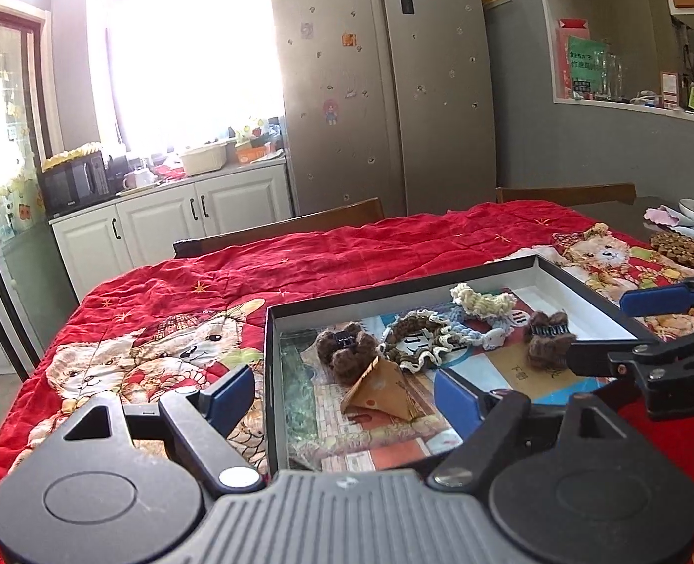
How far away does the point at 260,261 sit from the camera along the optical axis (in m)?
0.565

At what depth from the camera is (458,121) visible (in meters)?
1.403

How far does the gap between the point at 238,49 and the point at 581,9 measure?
178.6 centimetres

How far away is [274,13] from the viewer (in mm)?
1082

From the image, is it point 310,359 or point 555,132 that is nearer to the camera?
point 310,359

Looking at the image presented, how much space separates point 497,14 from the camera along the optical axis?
1.218m

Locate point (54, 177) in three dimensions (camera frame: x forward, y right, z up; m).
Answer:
(1.435, -1.558, 0.558)

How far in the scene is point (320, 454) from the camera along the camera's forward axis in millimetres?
232

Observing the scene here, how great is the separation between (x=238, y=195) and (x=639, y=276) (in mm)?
1653

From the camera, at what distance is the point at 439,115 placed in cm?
137.9

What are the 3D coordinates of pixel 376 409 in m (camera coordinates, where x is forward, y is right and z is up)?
(0.266, 0.022, -0.096)

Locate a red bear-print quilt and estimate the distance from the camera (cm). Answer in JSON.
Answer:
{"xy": [303, 275], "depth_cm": 50.2}

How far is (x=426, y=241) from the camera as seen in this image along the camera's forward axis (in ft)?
1.868

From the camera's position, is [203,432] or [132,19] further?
[132,19]

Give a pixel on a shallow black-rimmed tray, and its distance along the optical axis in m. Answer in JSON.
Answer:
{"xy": [269, 364], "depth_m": 0.294}

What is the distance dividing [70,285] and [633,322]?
243.6cm

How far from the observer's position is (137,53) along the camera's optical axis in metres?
1.640

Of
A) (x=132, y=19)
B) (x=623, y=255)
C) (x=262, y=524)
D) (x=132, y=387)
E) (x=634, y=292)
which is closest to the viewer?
(x=262, y=524)

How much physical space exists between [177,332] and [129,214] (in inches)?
60.74
